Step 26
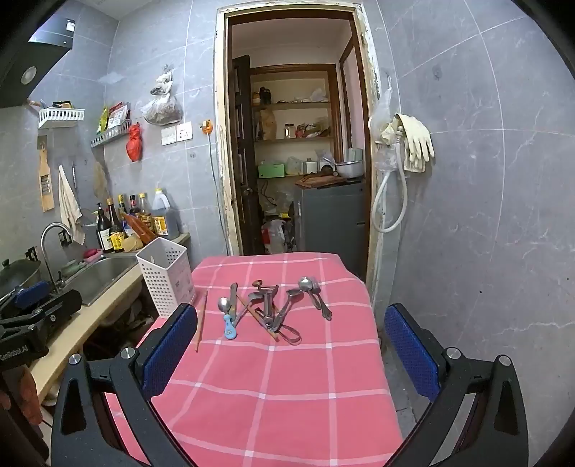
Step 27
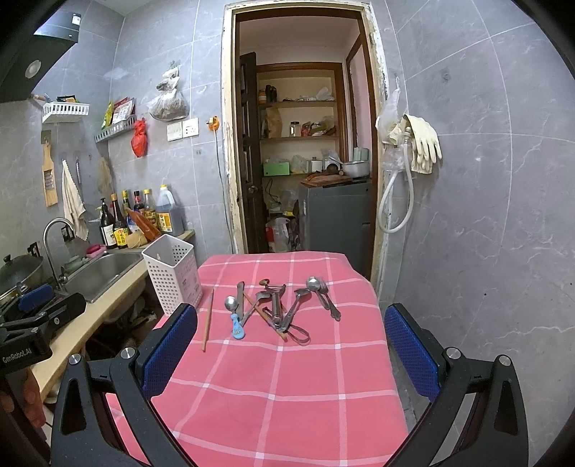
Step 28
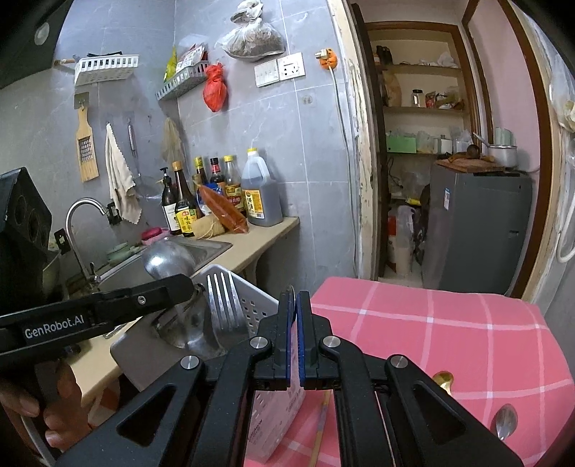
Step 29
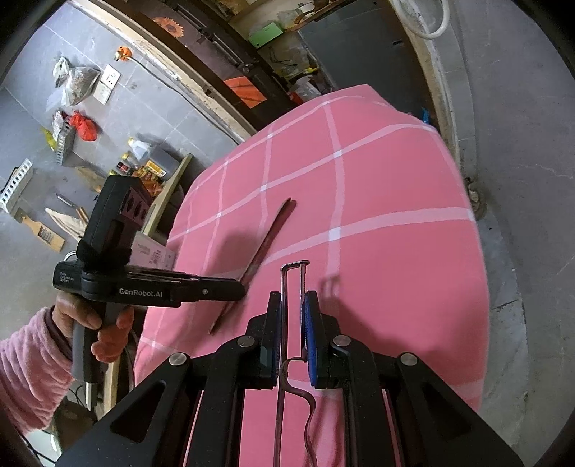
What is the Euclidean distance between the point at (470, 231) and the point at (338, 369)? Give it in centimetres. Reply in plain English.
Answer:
Around 11.1 centimeters.
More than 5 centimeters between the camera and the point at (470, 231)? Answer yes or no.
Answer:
yes
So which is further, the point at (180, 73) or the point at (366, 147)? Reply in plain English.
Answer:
The point at (180, 73) is the more distant one.
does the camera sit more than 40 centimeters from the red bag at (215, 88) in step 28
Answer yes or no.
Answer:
yes
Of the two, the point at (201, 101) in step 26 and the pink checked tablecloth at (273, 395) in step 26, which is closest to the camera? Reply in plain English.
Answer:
Should be the pink checked tablecloth at (273, 395) in step 26.
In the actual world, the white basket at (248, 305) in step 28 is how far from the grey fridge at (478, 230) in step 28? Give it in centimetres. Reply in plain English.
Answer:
Estimated: 106.4 centimeters.
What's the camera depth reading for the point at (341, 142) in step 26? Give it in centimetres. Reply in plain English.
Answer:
Close to 196.2 centimeters.
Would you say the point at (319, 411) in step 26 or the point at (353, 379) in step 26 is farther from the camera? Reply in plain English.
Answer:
The point at (353, 379) in step 26 is more distant.
